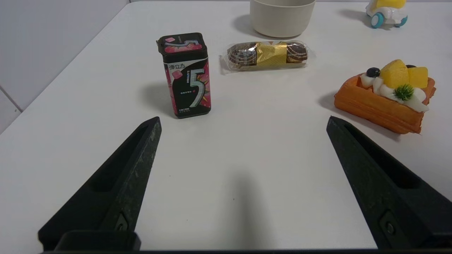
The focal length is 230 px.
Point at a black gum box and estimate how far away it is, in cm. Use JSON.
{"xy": [182, 48], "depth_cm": 20.6}
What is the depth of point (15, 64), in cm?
25.7
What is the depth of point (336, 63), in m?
0.338
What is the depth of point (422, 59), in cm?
34.5
